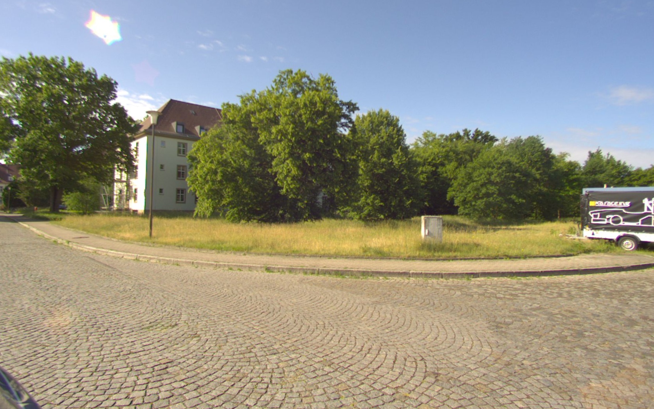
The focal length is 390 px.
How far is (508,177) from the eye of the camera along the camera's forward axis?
47.5m

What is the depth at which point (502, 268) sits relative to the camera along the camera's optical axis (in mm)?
10557

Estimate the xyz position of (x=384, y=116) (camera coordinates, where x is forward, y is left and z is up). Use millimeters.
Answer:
(42690, -6322, 9319)

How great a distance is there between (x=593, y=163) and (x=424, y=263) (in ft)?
277

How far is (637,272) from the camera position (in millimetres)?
11125

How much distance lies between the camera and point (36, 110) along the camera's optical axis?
37765mm

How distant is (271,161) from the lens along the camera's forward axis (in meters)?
29.8

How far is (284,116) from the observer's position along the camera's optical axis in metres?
26.1

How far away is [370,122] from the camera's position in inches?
1665

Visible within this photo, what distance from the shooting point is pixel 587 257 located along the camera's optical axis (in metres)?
13.0

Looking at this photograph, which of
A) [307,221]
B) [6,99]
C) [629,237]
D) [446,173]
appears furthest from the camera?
[446,173]

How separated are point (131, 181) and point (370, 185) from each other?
40.9m

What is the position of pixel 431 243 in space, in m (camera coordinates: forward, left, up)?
(12.17, -3.24, -1.16)

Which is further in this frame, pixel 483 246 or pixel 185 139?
pixel 185 139

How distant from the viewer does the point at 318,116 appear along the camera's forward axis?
96.4 ft

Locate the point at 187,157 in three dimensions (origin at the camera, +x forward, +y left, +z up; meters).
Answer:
(59.75, 21.51, 7.06)

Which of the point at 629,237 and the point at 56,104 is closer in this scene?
the point at 629,237

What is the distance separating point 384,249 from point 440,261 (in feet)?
5.76

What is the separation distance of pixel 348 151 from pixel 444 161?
52424mm

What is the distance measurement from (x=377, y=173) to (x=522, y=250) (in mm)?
27841

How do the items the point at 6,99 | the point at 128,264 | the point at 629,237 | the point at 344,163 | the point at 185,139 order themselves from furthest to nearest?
the point at 185,139 > the point at 6,99 > the point at 344,163 > the point at 629,237 > the point at 128,264

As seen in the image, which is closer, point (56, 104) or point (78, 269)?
point (78, 269)

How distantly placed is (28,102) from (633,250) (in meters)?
54.1
